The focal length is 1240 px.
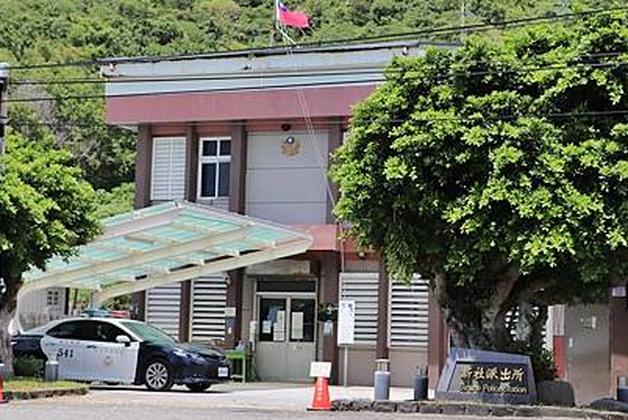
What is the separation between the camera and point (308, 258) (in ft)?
110

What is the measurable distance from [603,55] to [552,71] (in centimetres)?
93

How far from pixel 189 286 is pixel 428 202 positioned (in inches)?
583

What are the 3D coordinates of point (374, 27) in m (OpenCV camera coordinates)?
(2.28, -6.93, 46.74)

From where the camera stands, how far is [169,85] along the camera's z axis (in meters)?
35.3

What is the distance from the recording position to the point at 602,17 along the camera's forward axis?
22046 mm

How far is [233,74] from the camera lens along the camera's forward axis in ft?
113

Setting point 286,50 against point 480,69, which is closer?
point 480,69

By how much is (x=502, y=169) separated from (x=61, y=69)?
42817 mm

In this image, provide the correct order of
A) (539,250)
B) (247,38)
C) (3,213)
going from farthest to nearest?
(247,38) > (3,213) > (539,250)

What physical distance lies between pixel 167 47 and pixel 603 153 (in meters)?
33.4

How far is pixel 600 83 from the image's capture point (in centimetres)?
2131

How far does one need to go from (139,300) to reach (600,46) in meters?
17.7

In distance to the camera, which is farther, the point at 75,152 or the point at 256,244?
the point at 75,152

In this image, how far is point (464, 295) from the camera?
23478 millimetres

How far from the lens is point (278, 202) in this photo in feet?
113

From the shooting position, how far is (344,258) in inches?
1328

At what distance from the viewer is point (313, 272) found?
33.8 metres

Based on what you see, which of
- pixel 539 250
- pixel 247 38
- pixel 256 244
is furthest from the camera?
pixel 247 38

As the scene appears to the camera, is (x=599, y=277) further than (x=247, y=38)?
No

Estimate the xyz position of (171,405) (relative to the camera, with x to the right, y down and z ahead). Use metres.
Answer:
(-2.55, 3.48, 22.19)

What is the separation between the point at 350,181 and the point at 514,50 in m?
3.88

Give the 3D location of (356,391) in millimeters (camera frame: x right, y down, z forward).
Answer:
(1068, 4501, 30885)
